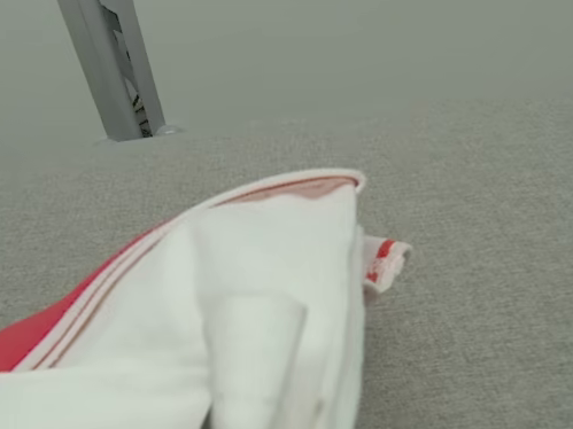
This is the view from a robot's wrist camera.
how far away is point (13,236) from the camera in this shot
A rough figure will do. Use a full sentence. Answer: The depth of point (13,236) is 26 cm.
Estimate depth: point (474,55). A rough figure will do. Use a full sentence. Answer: The camera is separated from point (474,55) by 63 cm.
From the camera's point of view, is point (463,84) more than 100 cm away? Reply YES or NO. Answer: NO.
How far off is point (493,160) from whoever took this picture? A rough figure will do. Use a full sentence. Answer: Point (493,160) is at a depth of 28 cm.
